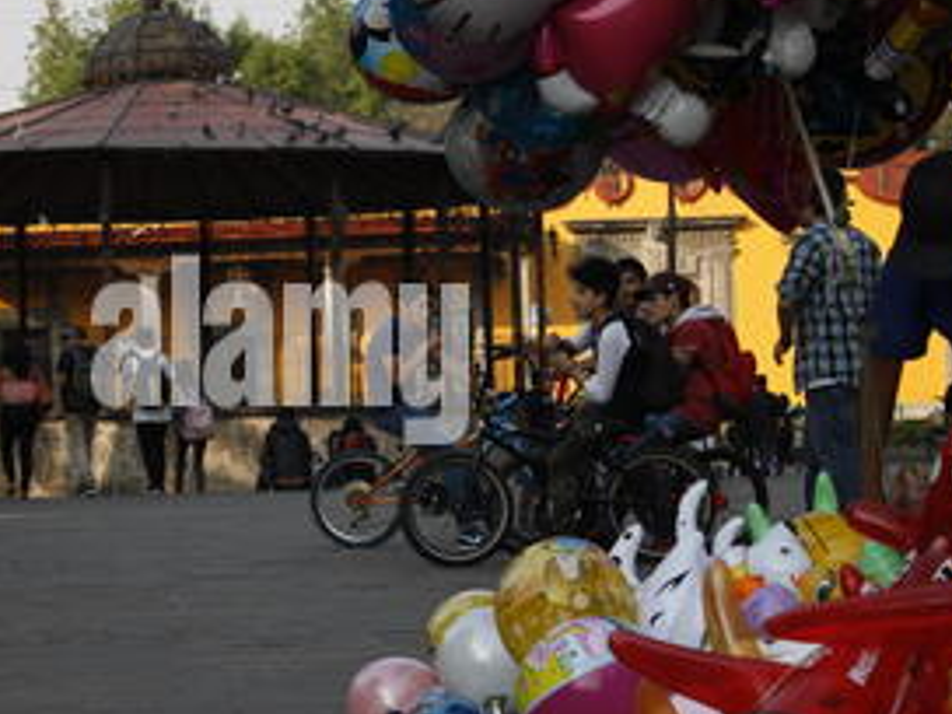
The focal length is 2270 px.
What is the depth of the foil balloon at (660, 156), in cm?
640.0
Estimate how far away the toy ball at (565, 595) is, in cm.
527.0
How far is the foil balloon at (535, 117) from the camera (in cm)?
604.3
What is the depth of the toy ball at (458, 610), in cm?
593.4
